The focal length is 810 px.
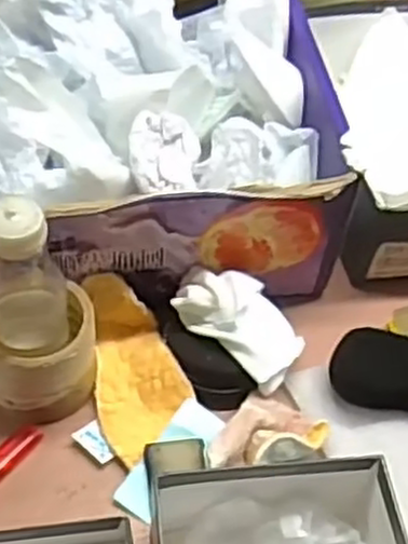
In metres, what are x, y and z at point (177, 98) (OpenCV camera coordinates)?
(-0.022, -0.145, 0.697)

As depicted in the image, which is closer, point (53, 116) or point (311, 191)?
point (311, 191)

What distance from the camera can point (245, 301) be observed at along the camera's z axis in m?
0.640

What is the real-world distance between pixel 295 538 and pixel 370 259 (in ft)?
0.896

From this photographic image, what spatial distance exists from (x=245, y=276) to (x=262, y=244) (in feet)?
0.102

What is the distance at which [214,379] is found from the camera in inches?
25.04

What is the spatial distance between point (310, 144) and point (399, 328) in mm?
178

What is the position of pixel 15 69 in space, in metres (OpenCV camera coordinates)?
(-0.153, -0.163, 0.673)

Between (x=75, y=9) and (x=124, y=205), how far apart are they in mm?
231

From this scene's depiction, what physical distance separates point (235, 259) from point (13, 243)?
0.211 m

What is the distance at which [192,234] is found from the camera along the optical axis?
0.634 m

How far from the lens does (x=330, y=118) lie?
0.668 m

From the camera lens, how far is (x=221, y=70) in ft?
2.503

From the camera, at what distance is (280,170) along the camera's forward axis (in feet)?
2.324

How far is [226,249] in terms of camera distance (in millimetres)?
657

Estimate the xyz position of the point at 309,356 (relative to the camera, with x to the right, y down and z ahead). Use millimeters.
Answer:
(90, 73, 689)

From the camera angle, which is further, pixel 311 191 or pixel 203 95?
pixel 203 95

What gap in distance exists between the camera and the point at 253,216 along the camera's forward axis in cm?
63.5

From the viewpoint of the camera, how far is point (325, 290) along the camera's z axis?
0.741 meters

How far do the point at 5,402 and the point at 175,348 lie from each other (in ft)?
0.456
